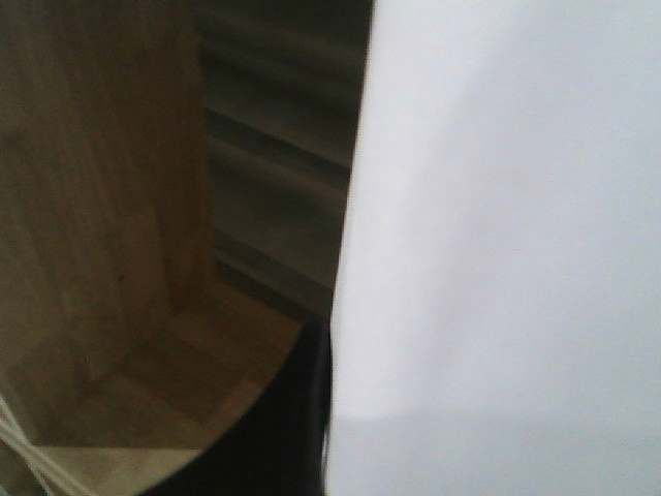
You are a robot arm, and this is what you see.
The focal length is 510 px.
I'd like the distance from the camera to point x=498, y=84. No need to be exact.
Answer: approximately 7 cm
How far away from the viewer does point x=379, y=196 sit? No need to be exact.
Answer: approximately 9 cm
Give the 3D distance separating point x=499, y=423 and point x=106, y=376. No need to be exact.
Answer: approximately 62 cm
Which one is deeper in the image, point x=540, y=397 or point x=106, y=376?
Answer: point x=106, y=376
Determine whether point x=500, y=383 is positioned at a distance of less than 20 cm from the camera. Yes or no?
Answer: yes
